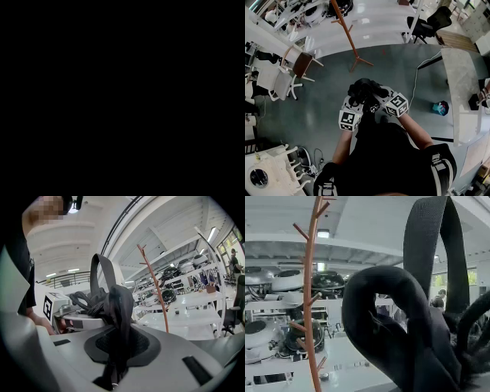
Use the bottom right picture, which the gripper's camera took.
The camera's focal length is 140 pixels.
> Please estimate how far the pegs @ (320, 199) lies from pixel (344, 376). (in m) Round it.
1.60 m.
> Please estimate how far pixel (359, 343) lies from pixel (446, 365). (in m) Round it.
0.06 m.
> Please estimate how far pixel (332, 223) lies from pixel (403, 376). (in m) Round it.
3.40 m.
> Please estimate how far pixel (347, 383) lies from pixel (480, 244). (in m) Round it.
4.52 m.
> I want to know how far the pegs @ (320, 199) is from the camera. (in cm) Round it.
70 cm.
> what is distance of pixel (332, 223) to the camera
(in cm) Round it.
304 cm.
